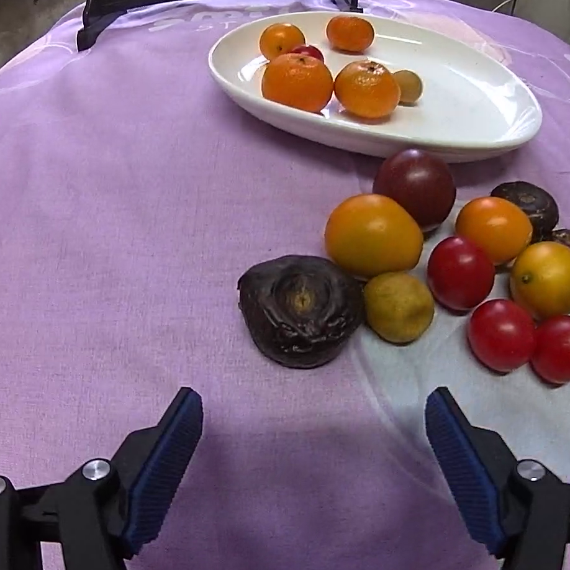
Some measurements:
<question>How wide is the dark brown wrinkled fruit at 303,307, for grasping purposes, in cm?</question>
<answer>Close to 4.3 cm.</answer>
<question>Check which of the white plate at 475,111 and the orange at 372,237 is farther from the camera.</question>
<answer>The white plate is further.</answer>
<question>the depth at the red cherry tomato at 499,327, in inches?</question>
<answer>Maybe 5.4 in.</answer>
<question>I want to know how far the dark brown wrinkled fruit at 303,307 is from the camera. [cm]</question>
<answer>The dark brown wrinkled fruit at 303,307 sits about 13.5 cm away.</answer>
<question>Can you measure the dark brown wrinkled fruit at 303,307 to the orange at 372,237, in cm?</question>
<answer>Best guess: 4.1 cm.</answer>
